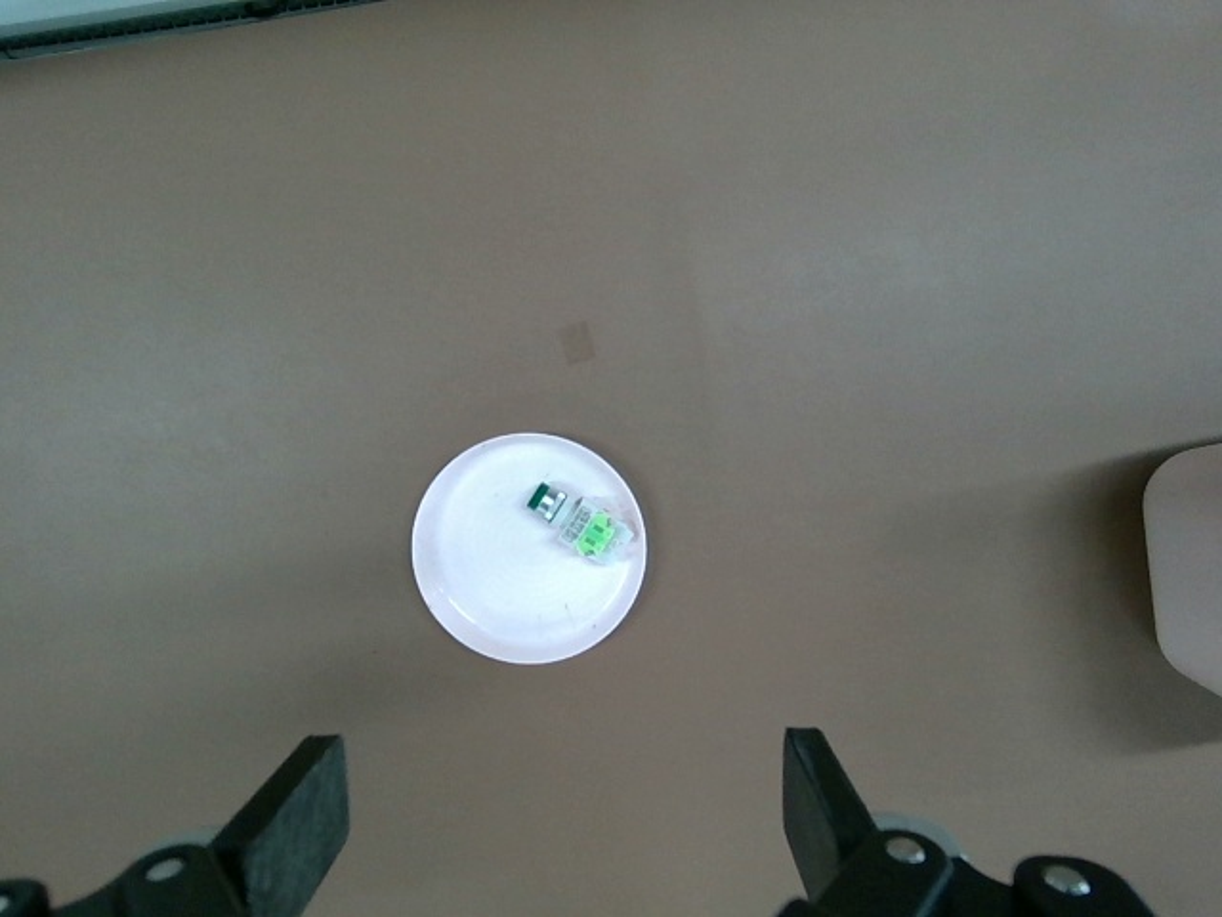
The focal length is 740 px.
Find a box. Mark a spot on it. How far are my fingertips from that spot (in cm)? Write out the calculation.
Where the fingertips would meet: at (570, 746), depth ≈ 16.4 cm
Box: at (1192, 583), depth ≈ 53.8 cm
Forward = object depth - fingertip depth = 53.8 - 16.4 = 37.4 cm
Right of the fingertips ≈ 43.3 cm
Down from the fingertips ≈ 2.4 cm
Distance = sqrt(forward^2 + right^2 + down^2) = sqrt(37.4^2 + 43.3^2 + 2.4^2) = 57.3 cm
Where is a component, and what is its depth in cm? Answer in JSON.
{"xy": [579, 524], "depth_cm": 57.4}
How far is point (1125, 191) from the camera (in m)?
0.592
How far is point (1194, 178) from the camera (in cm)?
59.2
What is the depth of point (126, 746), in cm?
60.7
